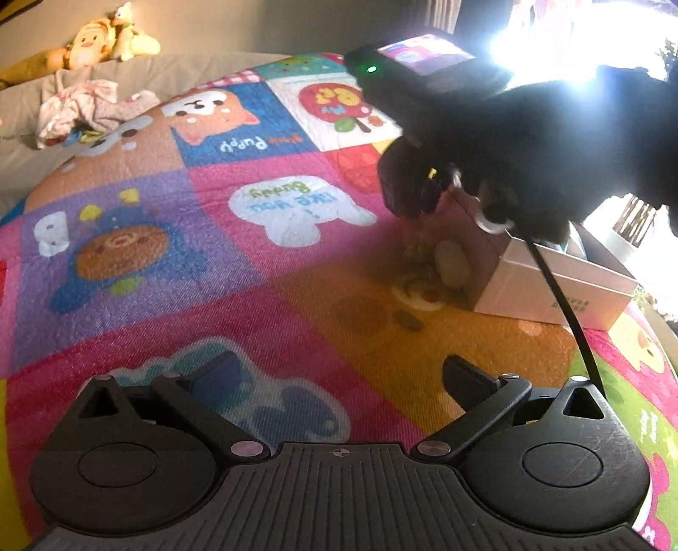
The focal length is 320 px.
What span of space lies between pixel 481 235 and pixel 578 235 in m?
0.164

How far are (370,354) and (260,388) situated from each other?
6.7 centimetres

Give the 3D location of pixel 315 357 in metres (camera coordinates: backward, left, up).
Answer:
(-0.172, 0.014, -0.043)

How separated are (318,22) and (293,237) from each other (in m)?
1.316

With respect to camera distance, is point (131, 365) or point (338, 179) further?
point (338, 179)

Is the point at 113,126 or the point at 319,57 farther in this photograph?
the point at 113,126

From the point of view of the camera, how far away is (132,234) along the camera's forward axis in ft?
0.746

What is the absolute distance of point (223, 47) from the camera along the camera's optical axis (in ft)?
3.330

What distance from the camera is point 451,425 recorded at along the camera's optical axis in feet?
0.231

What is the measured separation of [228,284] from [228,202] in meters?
0.133

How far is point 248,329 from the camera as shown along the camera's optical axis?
179 mm

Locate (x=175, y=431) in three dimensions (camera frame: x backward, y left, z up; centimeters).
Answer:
(-6.2, 3.9, -3.6)

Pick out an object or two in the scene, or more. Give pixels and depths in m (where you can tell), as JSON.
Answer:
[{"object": "stuffed toy", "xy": [93, 43]}, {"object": "white cardboard box", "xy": [524, 288], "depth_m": 0.215}, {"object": "colourful play mat", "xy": [220, 262], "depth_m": 0.224}]

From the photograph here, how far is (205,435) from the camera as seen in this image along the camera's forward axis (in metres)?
0.065

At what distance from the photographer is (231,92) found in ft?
1.371

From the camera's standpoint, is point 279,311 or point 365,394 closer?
point 365,394

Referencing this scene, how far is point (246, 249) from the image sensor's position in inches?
9.61

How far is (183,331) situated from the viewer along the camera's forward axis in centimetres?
16.4
